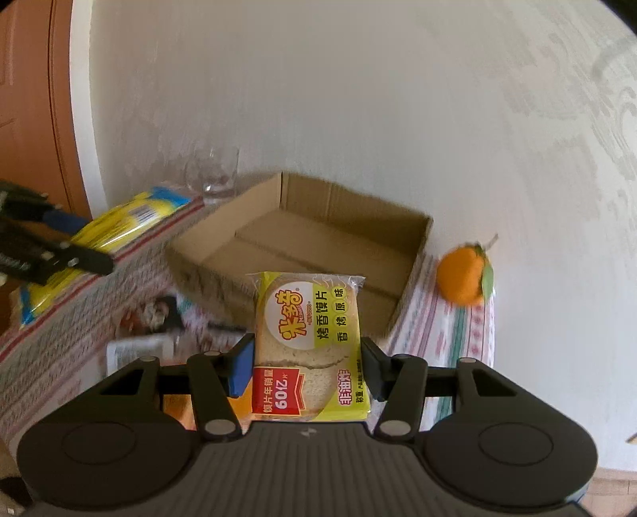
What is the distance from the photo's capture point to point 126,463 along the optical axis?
3.9 centimetres

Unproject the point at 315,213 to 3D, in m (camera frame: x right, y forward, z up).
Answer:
(0.014, 0.479, 0.097)

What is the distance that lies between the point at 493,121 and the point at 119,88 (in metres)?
0.834

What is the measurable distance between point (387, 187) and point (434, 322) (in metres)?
0.211

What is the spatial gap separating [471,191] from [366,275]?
0.653 ft

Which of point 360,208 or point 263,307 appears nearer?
point 263,307

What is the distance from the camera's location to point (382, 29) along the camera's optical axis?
29.3 cm

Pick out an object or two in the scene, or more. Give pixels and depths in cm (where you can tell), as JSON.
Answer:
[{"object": "clear glass", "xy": [213, 175]}, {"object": "patterned tablecloth", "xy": [60, 334], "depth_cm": 27.0}, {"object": "orange", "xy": [464, 275], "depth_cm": 34.2}, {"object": "box", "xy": [319, 239], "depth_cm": 44.7}]

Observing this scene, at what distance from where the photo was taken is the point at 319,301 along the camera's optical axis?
145mm

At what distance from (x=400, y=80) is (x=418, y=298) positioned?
30.2 centimetres

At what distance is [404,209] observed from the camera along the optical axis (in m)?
0.407

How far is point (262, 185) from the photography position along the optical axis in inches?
17.12

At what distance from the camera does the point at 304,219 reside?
0.486 meters

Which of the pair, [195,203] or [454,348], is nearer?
[454,348]

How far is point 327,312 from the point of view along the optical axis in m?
0.141

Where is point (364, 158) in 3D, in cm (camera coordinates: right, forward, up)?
(8.5, 41.9, 17.3)

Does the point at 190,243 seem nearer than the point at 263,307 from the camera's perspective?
No

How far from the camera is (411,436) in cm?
5.3
